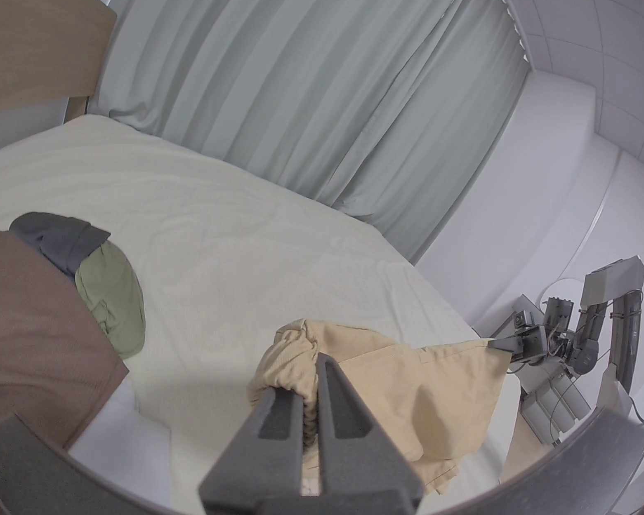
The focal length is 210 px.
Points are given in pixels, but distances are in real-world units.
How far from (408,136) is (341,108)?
0.532 m

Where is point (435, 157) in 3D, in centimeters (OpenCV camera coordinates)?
(90.4, -76.9, 147.9)

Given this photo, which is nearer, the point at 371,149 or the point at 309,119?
the point at 309,119

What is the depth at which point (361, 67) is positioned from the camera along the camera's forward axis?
3.017 feet

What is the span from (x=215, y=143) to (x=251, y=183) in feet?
1.036

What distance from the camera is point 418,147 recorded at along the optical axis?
1.371 m

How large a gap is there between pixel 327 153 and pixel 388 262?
738mm

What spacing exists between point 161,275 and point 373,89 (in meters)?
1.389

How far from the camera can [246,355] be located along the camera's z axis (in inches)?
10.62

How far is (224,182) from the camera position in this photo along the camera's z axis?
734 millimetres

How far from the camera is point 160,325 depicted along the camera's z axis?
224mm

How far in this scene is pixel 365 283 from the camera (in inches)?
27.11

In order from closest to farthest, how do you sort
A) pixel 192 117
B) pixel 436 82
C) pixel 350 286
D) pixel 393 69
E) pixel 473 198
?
pixel 350 286, pixel 192 117, pixel 393 69, pixel 436 82, pixel 473 198

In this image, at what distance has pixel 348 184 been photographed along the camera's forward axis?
1.435 meters

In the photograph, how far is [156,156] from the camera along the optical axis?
57.3cm

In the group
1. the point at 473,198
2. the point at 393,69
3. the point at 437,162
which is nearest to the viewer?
the point at 393,69

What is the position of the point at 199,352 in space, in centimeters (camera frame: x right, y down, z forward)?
(-15.2, 12.3, 23.3)

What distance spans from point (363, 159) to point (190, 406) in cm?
138.0

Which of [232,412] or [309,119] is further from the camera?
[309,119]

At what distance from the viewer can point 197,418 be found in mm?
172

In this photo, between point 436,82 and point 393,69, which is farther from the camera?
point 436,82

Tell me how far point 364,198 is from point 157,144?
1280 millimetres

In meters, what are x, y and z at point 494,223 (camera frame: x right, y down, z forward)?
(1.638, -0.296, 1.701)
